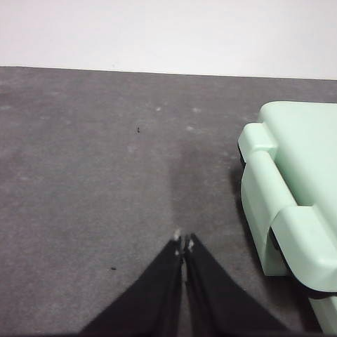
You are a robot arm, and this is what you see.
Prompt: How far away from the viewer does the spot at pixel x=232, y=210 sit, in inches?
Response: 12.5 in.

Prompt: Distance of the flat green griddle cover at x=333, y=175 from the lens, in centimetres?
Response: 21.5 cm.

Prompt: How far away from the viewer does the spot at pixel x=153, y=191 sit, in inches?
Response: 13.4 in.

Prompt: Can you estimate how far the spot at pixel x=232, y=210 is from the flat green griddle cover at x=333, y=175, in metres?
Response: 0.119 m.

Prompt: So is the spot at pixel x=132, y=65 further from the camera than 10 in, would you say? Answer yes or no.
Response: Yes.

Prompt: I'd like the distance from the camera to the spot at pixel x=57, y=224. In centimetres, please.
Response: 29.5 cm.

